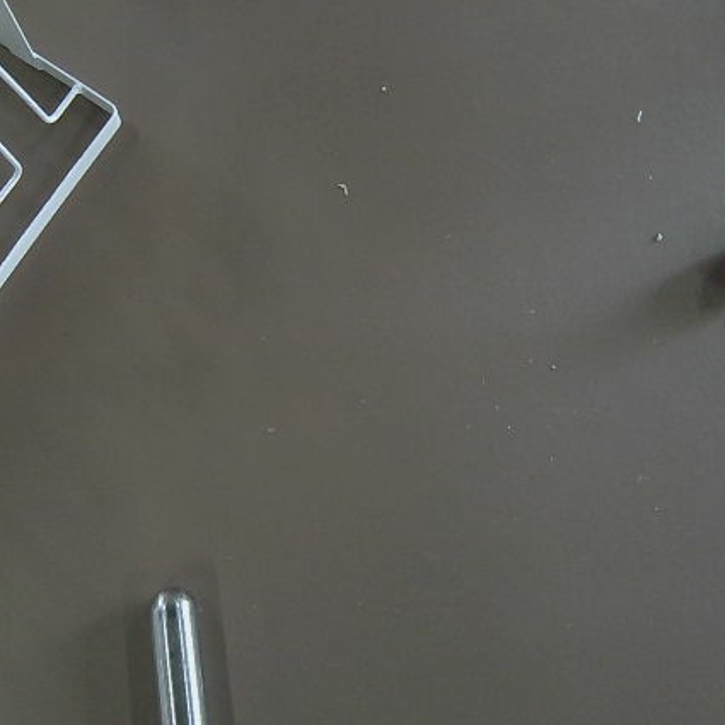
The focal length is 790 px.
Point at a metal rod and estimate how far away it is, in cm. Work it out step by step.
Position in the image: (179, 679)
Edges: (155, 666), (199, 662)
Size in the image = √((199 - 155)² + (666 - 662)²) = 44 px
Real size ≈ 2.1 cm
Depth = focal length · real size / size in the image = 790 · 2.1 / 44 = 37.7 cm
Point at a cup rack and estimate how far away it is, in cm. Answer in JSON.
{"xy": [2, 26], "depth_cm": 40.4}
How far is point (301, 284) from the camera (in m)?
0.428
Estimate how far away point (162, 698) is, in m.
0.379
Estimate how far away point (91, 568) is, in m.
0.401
